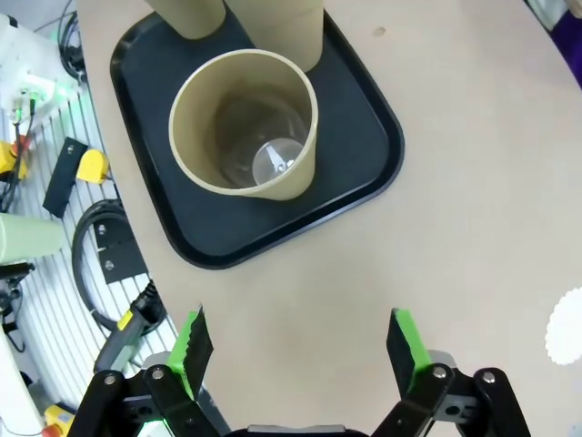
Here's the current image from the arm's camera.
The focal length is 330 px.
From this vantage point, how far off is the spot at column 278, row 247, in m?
About 0.330 meters.
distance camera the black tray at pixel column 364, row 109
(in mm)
Close to 316 millimeters.
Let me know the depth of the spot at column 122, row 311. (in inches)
Its depth is about 19.6 inches.
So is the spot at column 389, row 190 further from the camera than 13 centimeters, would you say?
Yep
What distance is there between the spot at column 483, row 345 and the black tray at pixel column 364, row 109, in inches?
~11.1 inches
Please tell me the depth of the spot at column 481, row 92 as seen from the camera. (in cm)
About 30.3 centimeters from the camera.
